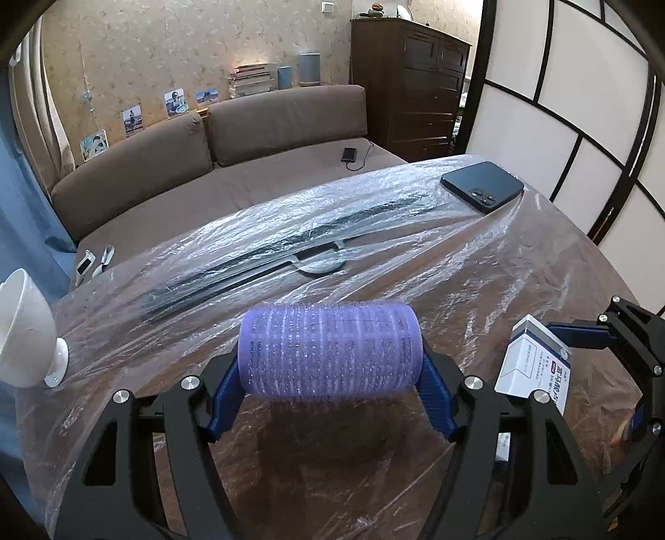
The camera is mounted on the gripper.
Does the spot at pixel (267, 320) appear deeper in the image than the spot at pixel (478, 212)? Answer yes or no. no
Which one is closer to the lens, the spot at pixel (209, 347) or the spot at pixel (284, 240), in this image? spot at pixel (209, 347)
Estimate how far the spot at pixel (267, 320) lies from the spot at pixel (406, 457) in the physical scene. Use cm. 9.5
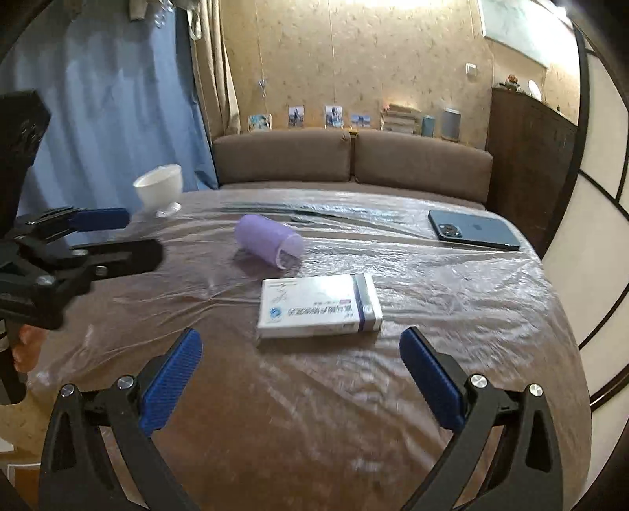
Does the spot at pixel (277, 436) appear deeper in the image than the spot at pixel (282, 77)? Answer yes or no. no
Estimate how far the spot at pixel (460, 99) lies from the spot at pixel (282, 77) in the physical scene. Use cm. 128.8
